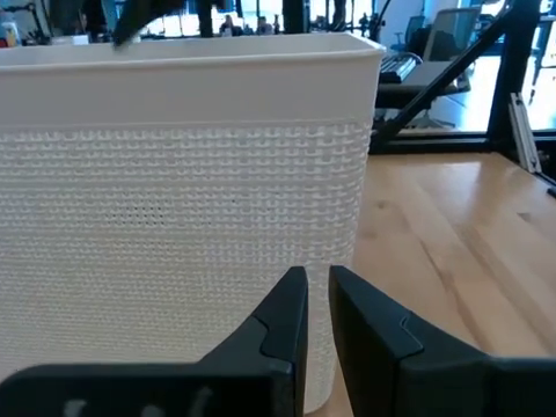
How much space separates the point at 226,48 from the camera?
0.918 feet

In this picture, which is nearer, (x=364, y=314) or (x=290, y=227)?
(x=364, y=314)

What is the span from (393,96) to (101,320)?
957 millimetres

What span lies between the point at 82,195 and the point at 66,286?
0.06m

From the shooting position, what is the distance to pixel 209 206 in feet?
0.58

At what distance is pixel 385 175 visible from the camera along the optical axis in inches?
24.55

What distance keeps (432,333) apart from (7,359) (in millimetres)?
281

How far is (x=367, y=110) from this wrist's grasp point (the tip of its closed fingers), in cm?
7.6

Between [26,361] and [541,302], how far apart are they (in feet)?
1.35

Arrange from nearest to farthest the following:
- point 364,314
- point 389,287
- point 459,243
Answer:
point 364,314 → point 389,287 → point 459,243

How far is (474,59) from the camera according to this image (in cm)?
65.5

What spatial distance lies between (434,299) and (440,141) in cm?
46.5

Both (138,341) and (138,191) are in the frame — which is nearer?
(138,191)

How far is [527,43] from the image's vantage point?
2.024ft

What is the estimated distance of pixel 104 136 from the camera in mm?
161

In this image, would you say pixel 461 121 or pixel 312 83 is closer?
pixel 312 83

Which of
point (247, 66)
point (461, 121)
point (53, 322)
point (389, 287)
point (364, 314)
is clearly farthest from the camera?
point (461, 121)

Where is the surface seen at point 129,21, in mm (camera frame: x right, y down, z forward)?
(-117, -147, 295)

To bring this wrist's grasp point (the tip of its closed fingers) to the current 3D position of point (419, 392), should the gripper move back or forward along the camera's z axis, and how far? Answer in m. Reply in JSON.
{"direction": "back", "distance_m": 0.058}

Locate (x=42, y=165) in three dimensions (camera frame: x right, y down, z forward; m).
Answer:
(-0.106, -0.020, 0.169)

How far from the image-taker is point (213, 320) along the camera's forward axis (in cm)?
21.3

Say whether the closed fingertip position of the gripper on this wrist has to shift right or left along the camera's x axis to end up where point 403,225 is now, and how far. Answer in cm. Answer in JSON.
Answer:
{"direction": "right", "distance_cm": 14.7}

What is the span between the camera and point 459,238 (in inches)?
17.13

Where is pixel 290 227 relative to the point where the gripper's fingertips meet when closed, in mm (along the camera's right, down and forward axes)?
(-5, -11, 70)

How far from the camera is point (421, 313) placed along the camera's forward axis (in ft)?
1.07

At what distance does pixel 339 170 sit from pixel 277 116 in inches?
1.41

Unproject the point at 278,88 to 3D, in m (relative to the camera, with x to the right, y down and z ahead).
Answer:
(0.000, -0.047, 0.147)
